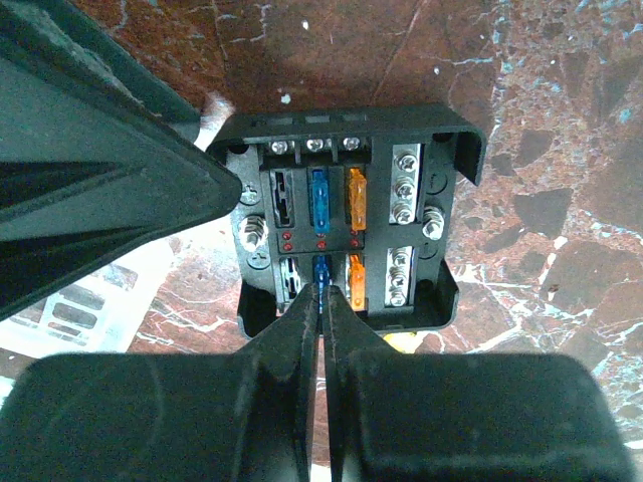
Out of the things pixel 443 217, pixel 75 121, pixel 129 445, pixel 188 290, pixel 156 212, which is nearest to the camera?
pixel 129 445

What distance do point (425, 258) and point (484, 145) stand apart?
0.05 meters

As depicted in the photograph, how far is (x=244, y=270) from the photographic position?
0.17 metres

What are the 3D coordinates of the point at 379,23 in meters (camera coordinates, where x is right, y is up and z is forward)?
(0.018, 0.073, 0.129)

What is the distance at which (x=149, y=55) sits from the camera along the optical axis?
0.430ft

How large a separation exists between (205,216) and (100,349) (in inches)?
4.10

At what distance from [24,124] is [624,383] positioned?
0.31m

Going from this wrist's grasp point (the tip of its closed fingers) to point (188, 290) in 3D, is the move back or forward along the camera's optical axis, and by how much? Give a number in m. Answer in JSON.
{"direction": "forward", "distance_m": 0.037}

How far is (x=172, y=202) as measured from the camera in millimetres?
103

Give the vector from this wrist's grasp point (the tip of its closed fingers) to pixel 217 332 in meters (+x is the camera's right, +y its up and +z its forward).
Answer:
(-0.049, -0.027, 0.052)

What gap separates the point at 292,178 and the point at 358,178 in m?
0.02

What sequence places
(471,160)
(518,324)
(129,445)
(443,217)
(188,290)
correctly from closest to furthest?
1. (129,445)
2. (471,160)
3. (443,217)
4. (188,290)
5. (518,324)

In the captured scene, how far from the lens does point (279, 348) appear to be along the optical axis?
0.276ft

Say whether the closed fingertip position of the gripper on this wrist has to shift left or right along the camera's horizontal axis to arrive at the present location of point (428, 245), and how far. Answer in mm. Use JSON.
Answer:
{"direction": "right", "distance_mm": 47}

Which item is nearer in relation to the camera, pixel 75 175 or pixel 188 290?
pixel 75 175

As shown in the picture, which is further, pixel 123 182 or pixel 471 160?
pixel 471 160

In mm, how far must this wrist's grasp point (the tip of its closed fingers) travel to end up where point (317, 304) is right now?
26

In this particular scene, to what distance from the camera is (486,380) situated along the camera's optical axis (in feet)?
0.11

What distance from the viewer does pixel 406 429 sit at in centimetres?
3.0

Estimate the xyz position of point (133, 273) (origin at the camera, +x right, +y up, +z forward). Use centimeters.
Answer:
(-7.4, -1.1, 15.3)

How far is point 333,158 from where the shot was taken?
0.13 metres

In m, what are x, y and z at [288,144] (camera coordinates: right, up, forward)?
(-0.012, 0.033, 0.130)

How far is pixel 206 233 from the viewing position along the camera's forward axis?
16.9cm

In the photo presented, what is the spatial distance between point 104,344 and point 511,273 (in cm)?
19.0

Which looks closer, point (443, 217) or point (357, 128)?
point (357, 128)

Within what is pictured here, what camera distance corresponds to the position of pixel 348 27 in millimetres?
130

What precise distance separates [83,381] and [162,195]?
74 mm
